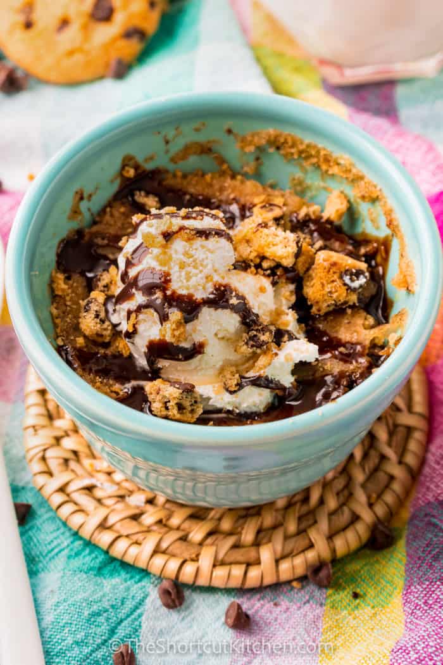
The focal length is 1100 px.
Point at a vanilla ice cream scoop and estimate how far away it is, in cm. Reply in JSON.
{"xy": [200, 310], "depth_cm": 27.6}
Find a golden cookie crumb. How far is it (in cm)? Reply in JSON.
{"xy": [265, 242], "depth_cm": 28.7}
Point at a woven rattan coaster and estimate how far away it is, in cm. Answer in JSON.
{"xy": [226, 530], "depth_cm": 30.2}
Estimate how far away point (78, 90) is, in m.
0.427
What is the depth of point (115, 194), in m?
0.314
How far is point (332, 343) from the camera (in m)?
0.289
